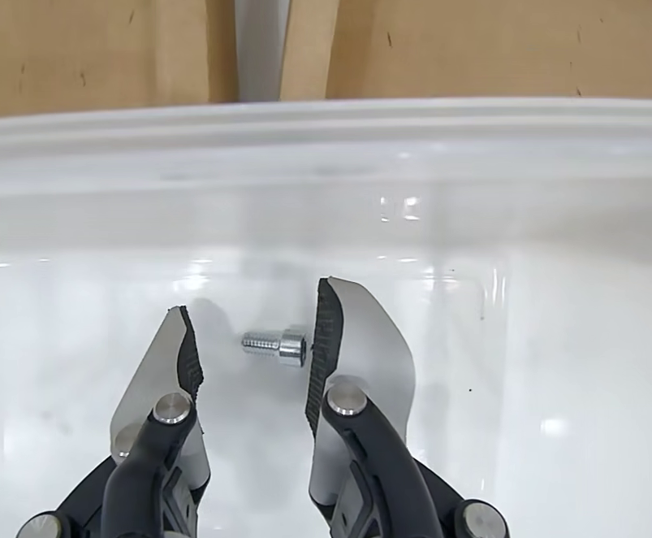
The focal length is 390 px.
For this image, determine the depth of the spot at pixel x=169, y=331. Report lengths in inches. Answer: around 4.3 inches
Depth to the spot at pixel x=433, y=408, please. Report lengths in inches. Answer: around 5.7 inches
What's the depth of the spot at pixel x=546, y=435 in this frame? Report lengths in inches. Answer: around 5.8 inches
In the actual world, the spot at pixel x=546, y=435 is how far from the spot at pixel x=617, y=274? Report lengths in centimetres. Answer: around 6.6 centimetres
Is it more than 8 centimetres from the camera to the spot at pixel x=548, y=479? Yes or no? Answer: yes
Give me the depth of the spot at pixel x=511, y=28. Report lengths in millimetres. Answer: around 136 millimetres
